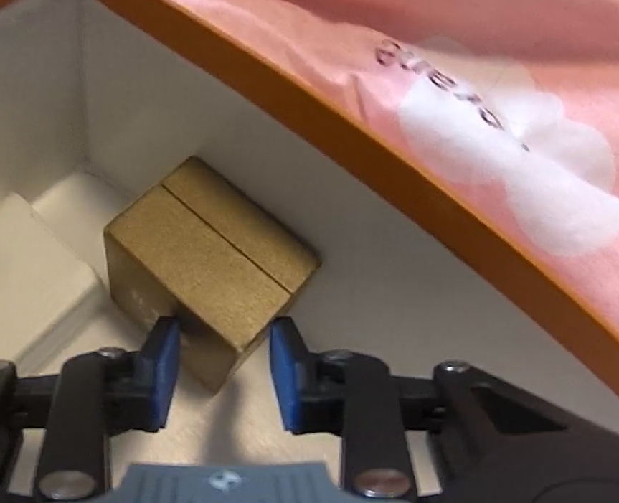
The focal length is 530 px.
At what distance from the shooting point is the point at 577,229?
217mm

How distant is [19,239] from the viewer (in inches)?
6.97

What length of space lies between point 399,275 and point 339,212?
1.01 inches

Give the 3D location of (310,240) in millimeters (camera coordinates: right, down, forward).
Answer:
(0, -3, 167)

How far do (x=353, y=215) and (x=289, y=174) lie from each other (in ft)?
0.072

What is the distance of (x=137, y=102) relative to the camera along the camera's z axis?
17.3 centimetres

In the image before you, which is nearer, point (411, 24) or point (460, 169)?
point (460, 169)

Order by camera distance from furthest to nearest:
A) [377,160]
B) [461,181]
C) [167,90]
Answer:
1. [461,181]
2. [167,90]
3. [377,160]

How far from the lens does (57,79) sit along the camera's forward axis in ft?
0.565

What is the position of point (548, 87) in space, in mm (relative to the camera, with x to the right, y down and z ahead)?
(135, -86, 267)

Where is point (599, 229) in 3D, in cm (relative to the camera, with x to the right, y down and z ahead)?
(13.1, -0.7, 21.6)

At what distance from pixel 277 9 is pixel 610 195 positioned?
8.14 inches

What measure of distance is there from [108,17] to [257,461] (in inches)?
6.60

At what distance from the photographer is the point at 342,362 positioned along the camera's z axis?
0.332 ft

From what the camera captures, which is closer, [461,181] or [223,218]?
[223,218]

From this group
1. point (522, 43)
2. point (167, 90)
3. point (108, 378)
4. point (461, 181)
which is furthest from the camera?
point (522, 43)

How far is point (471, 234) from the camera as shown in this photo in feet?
0.432

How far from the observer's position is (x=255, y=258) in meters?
0.148

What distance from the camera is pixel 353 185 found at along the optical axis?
143mm

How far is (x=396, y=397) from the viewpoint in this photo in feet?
0.280

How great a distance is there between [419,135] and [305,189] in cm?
11.5

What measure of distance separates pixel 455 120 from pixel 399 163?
130 mm

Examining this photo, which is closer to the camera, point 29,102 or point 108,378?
point 108,378
